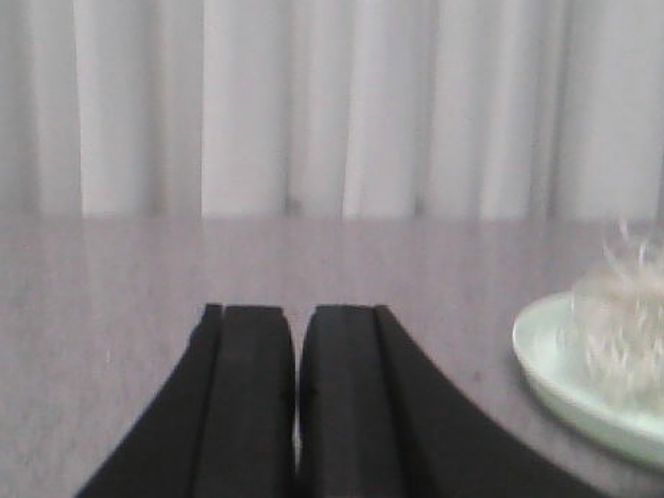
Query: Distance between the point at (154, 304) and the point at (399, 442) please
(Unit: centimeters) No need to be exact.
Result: Approximately 43 centimeters
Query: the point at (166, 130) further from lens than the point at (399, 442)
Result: Yes
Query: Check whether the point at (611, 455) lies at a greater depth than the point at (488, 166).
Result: No
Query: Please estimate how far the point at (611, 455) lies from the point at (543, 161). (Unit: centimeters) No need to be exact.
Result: Approximately 47 centimeters
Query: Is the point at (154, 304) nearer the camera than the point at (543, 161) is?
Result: Yes
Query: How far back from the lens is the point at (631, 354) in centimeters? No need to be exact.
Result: Approximately 36 centimeters
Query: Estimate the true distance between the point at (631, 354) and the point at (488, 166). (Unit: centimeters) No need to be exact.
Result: Approximately 40 centimeters
